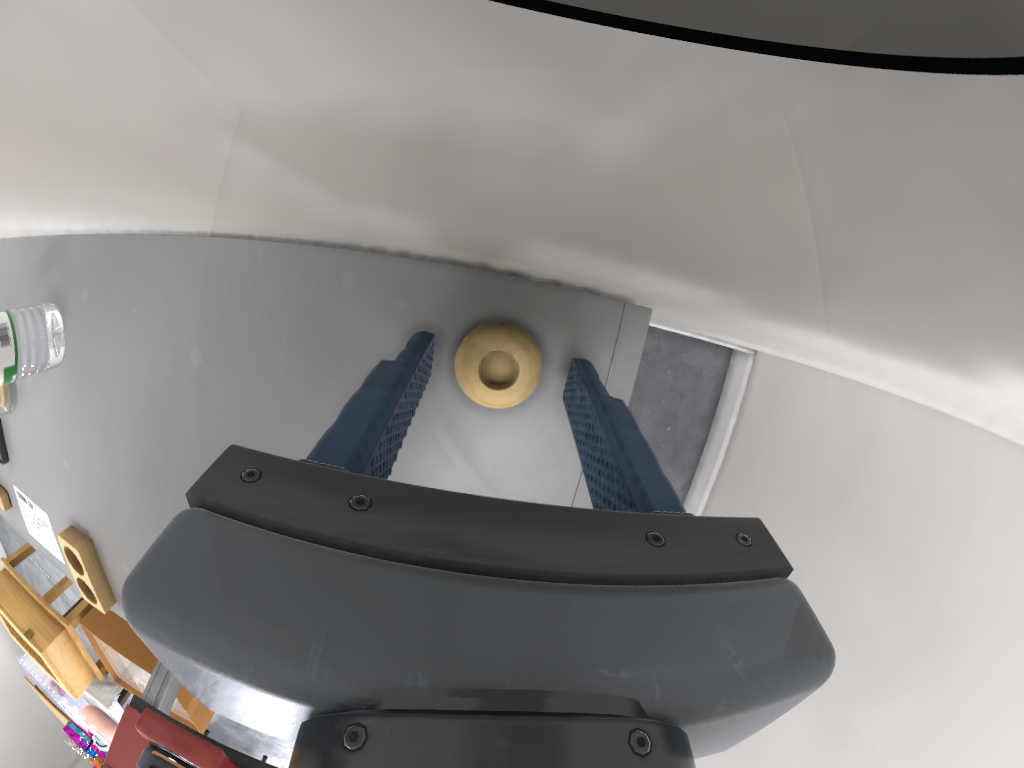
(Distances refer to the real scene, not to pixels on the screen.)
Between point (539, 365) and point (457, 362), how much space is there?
0.045 m

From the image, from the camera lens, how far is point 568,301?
0.222m

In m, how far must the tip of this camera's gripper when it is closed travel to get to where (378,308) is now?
0.079

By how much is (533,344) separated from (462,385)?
0.149 feet

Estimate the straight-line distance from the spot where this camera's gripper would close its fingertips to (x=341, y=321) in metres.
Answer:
0.099

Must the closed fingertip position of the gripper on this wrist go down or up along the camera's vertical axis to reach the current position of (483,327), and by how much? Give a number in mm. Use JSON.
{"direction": "up", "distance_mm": 22}

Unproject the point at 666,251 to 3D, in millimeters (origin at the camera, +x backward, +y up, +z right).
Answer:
(-61, 22, 26)

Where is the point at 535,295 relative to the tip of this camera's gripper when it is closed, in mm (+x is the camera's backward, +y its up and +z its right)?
(-13, 40, 19)

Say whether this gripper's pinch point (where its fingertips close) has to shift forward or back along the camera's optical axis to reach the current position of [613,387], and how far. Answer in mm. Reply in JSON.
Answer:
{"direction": "forward", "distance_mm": 27}

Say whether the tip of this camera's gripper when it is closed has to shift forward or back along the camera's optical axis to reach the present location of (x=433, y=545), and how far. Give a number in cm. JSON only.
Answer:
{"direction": "back", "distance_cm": 14.4}

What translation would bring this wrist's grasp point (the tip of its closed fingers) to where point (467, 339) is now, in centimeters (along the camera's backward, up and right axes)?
(-0.9, 1.5, -1.8)

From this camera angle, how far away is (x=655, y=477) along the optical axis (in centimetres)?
11.5

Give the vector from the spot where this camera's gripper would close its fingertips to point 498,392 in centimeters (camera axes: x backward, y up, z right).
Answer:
(-0.8, -1.4, -0.1)

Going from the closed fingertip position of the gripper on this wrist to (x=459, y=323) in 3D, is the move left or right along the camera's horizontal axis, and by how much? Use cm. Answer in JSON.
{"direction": "left", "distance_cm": 2.4}

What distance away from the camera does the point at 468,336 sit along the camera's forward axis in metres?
0.218

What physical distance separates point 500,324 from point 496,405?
0.045 m

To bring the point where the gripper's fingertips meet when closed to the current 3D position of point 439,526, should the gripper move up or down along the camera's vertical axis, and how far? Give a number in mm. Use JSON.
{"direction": "down", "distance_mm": 35}

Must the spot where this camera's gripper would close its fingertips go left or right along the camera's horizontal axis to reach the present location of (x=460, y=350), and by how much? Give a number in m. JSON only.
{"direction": "left", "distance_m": 0.022}

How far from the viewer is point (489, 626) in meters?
0.050

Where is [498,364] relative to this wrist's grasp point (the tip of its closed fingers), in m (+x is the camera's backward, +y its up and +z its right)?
(-0.012, 0.001, -0.002)
